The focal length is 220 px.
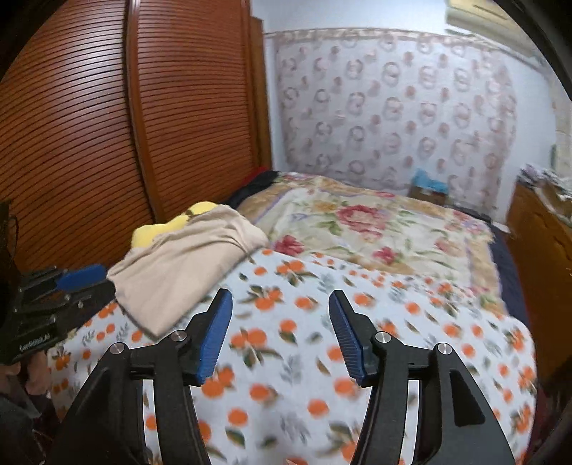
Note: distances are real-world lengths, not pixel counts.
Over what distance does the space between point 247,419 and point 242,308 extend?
0.507 ft

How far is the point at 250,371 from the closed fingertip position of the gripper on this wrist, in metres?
0.143

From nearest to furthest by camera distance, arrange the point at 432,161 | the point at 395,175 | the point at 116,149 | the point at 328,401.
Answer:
the point at 328,401 < the point at 116,149 < the point at 432,161 < the point at 395,175

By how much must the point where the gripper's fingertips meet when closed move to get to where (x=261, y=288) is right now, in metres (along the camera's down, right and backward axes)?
(0.039, -0.028, -0.191)

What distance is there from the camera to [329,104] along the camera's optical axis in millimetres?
1710

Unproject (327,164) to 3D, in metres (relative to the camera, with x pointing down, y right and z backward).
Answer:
(-0.720, 0.462, -2.052)

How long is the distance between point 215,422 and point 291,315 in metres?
0.167

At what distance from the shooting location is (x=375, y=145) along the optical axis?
1702 mm

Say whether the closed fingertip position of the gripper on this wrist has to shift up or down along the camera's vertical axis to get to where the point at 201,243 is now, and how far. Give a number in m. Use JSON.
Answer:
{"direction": "up", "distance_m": 0.027}

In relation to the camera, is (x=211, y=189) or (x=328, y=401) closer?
(x=328, y=401)

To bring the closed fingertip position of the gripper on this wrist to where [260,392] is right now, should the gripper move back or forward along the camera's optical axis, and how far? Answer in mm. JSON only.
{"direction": "forward", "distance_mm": 59}

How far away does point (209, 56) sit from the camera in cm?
74.6

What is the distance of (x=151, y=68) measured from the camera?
550mm

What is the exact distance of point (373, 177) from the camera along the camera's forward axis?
1.868 metres

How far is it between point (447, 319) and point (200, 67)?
3.901 feet

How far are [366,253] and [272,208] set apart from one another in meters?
0.496

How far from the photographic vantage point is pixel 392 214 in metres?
1.044

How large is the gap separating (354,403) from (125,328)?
0.325 meters

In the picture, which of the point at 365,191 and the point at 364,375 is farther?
the point at 365,191

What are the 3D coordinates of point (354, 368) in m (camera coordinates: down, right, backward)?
(0.052, 0.029, -0.072)

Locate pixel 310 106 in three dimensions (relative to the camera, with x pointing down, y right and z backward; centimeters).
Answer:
(-123.9, 28.5, -180.7)

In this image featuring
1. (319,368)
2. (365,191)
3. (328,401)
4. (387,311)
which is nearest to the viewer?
(328,401)

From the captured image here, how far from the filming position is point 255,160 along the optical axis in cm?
128.6

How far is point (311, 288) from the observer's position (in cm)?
31.2

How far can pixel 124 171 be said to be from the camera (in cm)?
65.4

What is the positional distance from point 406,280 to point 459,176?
157.1 centimetres

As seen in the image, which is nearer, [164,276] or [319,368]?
[319,368]
